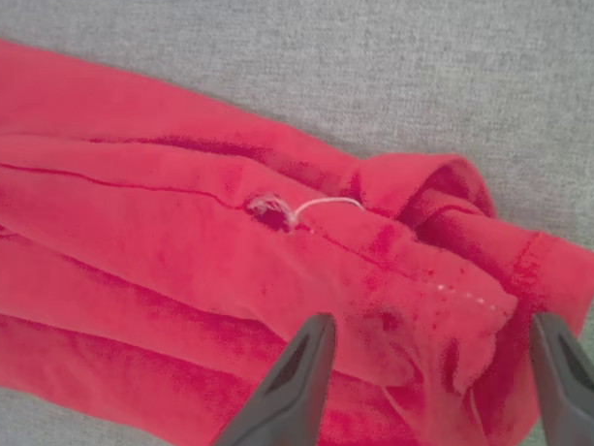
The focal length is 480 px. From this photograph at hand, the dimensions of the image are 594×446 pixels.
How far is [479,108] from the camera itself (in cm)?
13.5

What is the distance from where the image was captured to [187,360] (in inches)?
6.45

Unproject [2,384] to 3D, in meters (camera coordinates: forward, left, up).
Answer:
(0.206, 0.108, -0.061)

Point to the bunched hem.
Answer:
[469, 324]

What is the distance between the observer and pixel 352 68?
6.14 inches

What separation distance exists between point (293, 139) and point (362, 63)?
0.110 feet

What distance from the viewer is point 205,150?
0.531ft

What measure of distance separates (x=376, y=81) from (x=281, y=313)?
7.7 cm

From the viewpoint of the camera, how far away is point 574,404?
0.229ft

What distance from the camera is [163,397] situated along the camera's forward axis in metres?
0.171

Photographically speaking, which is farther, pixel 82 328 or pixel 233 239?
pixel 82 328

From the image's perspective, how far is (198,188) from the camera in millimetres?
145

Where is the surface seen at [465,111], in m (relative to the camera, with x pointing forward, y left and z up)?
(0.137, -0.049, 0.034)

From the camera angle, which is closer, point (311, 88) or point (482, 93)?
point (482, 93)

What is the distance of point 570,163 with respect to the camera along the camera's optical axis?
12.2cm

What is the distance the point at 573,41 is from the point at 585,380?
0.100 metres

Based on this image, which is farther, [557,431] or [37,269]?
[37,269]

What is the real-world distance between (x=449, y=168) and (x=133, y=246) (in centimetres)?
9.7
